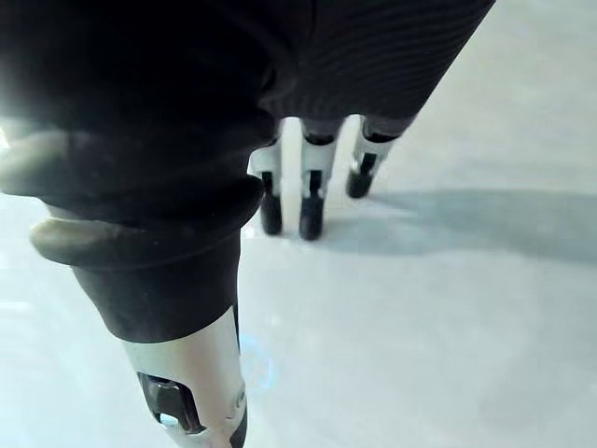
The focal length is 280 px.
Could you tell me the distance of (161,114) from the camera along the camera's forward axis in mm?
51

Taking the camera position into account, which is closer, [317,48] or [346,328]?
[317,48]

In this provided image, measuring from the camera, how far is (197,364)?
7.2 centimetres

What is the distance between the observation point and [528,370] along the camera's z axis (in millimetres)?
95

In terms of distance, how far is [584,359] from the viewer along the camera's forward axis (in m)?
0.091

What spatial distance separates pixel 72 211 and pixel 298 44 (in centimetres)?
6.1

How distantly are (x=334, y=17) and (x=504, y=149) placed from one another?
0.091m

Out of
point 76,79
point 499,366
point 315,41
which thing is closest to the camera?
point 76,79

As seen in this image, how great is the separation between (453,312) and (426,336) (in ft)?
0.044

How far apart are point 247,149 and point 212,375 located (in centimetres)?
6.1

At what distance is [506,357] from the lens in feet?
0.318

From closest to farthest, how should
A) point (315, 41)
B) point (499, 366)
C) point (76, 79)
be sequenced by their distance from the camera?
point (76, 79)
point (315, 41)
point (499, 366)

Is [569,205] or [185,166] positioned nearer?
[185,166]

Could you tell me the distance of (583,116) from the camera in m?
0.107

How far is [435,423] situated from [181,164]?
117mm

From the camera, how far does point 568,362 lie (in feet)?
0.303

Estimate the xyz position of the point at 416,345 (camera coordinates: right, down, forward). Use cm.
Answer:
(4.7, 4.2, 10.4)

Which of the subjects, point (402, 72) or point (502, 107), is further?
point (502, 107)

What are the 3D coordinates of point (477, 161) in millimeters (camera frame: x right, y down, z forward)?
(76, -29, 113)

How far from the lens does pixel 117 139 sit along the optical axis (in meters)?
0.049

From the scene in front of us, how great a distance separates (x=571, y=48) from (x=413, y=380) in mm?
152

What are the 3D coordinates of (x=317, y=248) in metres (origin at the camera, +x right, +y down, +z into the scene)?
(0.012, 0.006, 0.120)

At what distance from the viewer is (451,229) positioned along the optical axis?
0.109m
